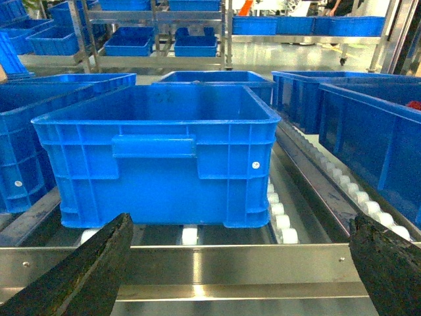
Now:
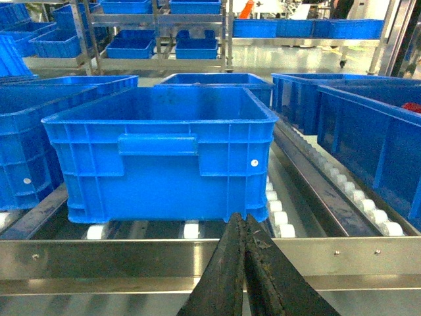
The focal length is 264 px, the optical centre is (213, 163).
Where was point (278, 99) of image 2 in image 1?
[279, 98]
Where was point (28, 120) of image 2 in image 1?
[19, 120]
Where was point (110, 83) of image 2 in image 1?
[107, 81]
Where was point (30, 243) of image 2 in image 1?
[19, 251]
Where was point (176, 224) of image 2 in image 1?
[174, 228]
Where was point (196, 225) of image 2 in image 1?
[195, 229]
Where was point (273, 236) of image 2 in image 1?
[275, 241]
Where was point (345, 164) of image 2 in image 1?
[348, 164]
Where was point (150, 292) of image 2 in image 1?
[147, 300]
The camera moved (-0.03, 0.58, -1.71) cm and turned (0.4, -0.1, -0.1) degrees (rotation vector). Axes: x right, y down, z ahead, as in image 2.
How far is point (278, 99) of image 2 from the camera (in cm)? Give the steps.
In image 1: (279, 98)
Lens distortion: small
Without the rotation = (279, 98) rotated by (-0.4, 0.1, 0.1) degrees = (279, 100)
Disparity in x = 279 − 278 = 1 px, too small to triangulate
Estimated depth ≈ 110.0 cm
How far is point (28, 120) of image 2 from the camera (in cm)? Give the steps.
In image 1: (19, 120)
Lens distortion: small
Without the rotation = (19, 120) rotated by (-0.4, 0.1, 0.1) degrees = (20, 122)
Disparity in x = 20 − 28 = -8 px, too small to triangulate
Estimated depth ≈ 41.8 cm
